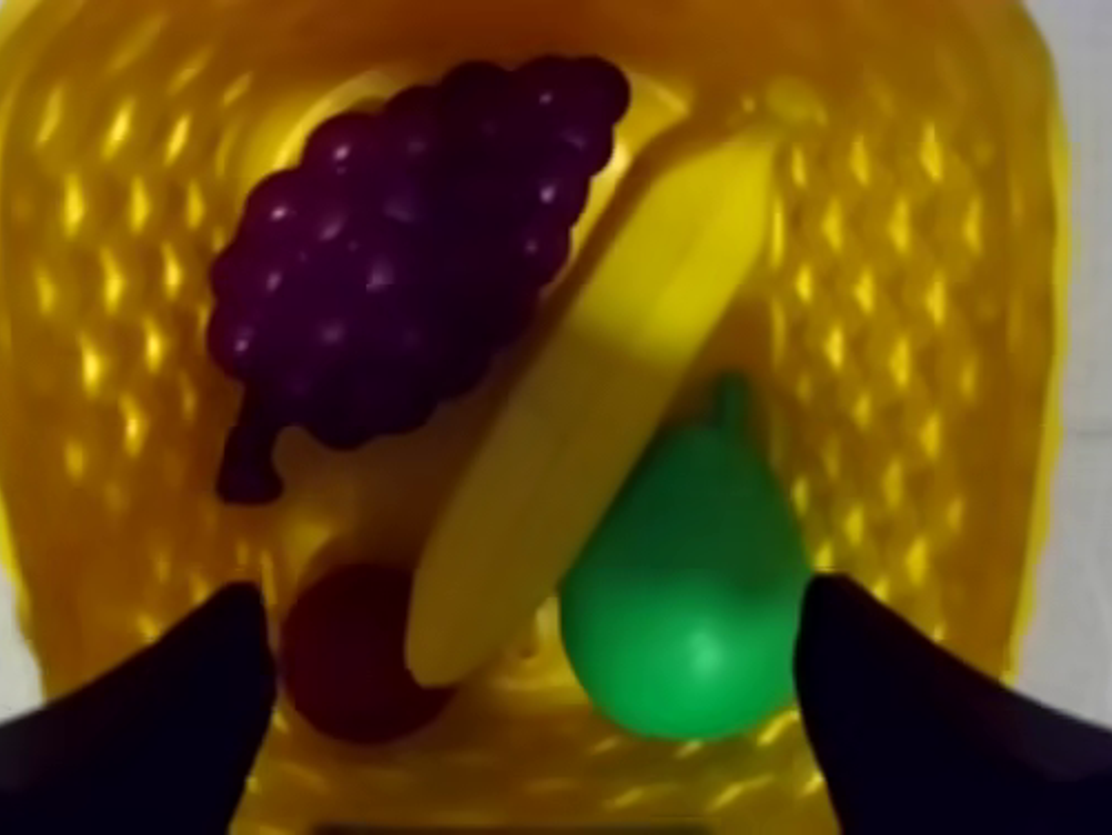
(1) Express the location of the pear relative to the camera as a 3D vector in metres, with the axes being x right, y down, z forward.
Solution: (0.026, 0.040, 0.187)
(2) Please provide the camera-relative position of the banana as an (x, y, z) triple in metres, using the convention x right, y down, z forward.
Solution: (0.002, 0.000, 0.187)
